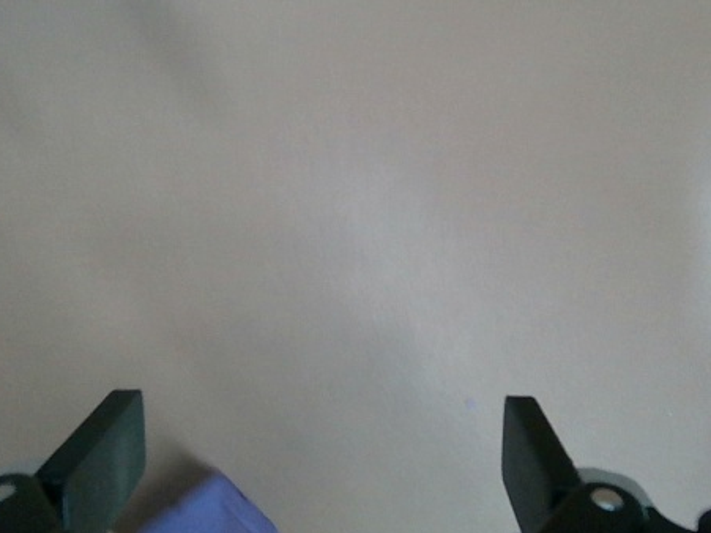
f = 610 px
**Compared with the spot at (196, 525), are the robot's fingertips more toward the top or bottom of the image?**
top

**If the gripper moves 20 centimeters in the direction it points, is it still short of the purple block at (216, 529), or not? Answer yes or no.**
no

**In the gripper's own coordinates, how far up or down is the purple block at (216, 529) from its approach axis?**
12.7 centimeters down

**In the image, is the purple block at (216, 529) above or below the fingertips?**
below

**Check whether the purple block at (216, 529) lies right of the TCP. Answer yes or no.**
no

